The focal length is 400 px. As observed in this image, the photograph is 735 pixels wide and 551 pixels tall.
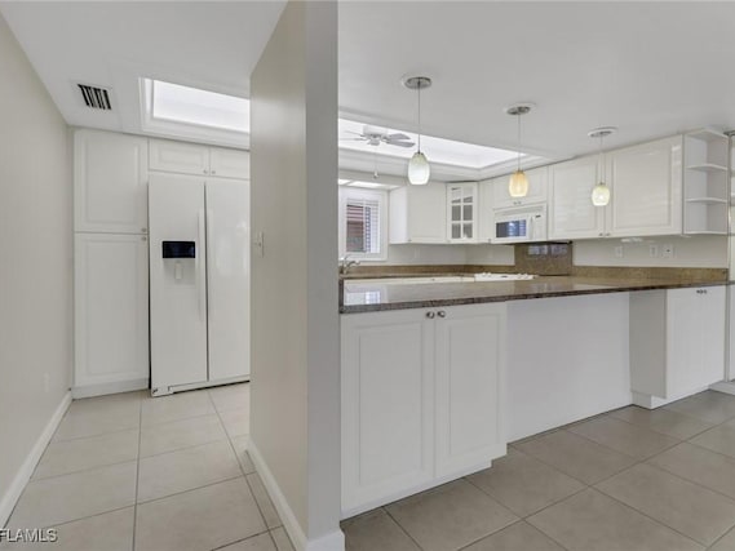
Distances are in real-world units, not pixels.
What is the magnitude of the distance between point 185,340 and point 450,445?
2.41 meters

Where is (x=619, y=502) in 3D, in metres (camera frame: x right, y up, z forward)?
(1.16, -1.04, 1.81)

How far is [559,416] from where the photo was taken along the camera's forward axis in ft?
8.54

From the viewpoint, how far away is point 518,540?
5.22 ft

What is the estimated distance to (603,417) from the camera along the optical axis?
9.12ft

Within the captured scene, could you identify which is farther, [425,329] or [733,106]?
[733,106]

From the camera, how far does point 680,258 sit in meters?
3.52

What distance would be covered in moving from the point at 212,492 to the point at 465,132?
3.06 metres

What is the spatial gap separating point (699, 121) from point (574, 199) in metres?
1.17

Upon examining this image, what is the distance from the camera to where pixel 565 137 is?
341cm

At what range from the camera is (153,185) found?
3.30 m

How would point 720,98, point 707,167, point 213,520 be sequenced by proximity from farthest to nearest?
point 707,167
point 720,98
point 213,520

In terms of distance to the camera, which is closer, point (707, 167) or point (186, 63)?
point (186, 63)

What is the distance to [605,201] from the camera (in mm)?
3059

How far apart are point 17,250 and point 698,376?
14.6ft

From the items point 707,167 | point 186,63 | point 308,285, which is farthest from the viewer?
point 707,167

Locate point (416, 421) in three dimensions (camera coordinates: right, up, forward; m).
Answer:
(0.22, -0.65, 1.80)

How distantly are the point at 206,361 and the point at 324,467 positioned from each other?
2.28 m

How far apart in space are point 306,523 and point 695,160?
12.6ft

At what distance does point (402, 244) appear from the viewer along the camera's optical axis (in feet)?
17.5

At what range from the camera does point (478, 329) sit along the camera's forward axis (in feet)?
6.42

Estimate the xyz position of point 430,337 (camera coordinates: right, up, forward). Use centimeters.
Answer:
(29, -28, 181)

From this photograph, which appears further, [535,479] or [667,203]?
[667,203]
